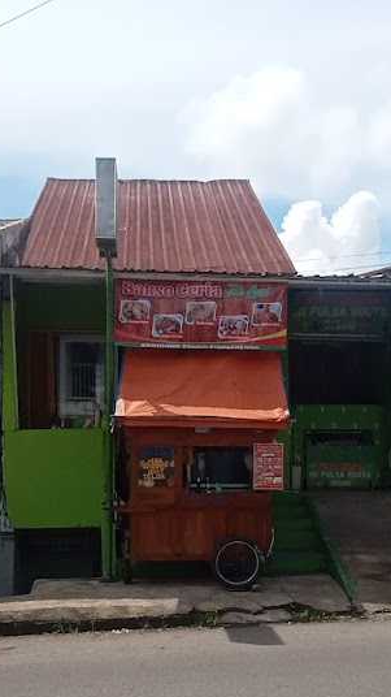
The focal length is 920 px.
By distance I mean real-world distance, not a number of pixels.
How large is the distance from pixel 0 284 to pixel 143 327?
2004 mm

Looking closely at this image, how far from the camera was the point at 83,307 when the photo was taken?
39.6ft

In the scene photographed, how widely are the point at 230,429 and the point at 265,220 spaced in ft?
17.9

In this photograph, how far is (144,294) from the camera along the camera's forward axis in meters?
10.9

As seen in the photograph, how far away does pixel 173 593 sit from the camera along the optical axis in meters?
9.38

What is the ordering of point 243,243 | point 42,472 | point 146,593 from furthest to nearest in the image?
1. point 243,243
2. point 42,472
3. point 146,593

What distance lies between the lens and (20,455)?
11111 mm

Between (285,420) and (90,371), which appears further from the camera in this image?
(90,371)

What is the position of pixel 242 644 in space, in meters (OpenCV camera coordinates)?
(0.41, 2.57, 7.79)

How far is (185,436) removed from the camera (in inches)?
386

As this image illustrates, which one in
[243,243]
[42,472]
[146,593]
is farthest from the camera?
[243,243]

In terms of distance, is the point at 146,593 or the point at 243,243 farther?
the point at 243,243

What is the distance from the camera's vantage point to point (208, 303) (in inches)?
433

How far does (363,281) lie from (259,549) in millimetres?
3441

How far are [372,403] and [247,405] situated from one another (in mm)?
4581

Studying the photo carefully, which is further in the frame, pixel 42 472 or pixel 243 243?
pixel 243 243

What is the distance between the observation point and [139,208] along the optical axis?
14.8m

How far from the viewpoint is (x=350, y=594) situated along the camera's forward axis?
940 centimetres

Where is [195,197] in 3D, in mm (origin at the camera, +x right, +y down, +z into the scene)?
(-4, -2506, 15641)

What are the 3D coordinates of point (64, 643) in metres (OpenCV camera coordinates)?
(-1.18, 2.65, 8.03)

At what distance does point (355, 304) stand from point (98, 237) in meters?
5.21

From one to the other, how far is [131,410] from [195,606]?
7.12 feet

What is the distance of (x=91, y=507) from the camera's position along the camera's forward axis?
439 inches
